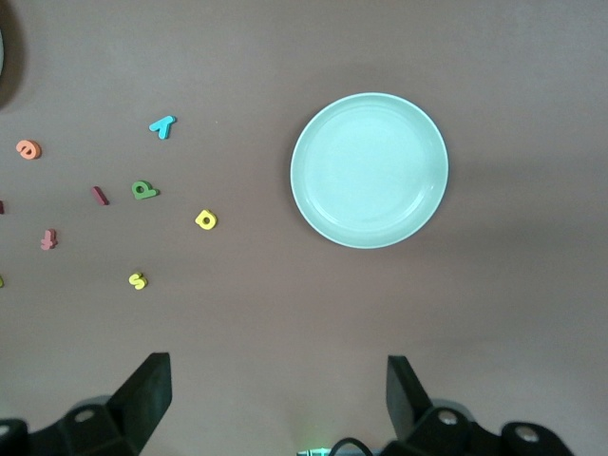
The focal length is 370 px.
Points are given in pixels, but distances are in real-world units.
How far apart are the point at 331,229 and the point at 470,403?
0.387 m

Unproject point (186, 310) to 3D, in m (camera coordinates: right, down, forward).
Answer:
(-0.188, 0.127, 0.575)

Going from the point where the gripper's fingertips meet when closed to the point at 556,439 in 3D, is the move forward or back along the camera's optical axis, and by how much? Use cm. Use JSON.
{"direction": "back", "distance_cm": 7.0}

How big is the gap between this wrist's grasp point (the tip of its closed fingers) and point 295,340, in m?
0.433

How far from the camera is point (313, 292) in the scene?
1.810 ft

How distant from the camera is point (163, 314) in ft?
1.902

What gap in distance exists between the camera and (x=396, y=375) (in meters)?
0.130

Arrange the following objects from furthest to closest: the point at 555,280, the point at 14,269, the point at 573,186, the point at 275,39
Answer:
the point at 14,269 → the point at 555,280 → the point at 573,186 → the point at 275,39

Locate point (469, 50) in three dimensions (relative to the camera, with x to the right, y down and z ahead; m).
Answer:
(0.195, -0.214, 0.436)

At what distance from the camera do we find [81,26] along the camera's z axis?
1.479ft

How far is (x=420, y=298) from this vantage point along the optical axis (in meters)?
0.545

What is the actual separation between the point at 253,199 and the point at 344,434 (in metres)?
0.443

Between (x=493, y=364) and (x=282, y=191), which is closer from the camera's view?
(x=282, y=191)

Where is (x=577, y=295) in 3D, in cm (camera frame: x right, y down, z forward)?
(39.3, 9.7, 52.9)

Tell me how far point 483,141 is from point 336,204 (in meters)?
0.204

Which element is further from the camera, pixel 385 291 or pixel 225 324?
pixel 225 324

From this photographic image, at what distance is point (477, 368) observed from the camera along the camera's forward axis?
0.579 meters

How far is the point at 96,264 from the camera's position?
0.558 meters

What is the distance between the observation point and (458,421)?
0.102 metres

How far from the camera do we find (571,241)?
503mm

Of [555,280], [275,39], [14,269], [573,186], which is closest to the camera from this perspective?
[275,39]

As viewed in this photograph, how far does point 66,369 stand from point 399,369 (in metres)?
0.692

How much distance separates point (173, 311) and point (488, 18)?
584 mm

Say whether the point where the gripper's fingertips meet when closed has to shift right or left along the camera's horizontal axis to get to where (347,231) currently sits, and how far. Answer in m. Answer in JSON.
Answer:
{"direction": "right", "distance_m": 0.067}

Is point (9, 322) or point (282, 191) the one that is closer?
point (282, 191)

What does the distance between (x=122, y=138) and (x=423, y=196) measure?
0.411 meters

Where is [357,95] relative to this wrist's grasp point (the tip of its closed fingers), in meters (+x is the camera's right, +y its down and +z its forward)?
(0.072, -0.219, 0.271)
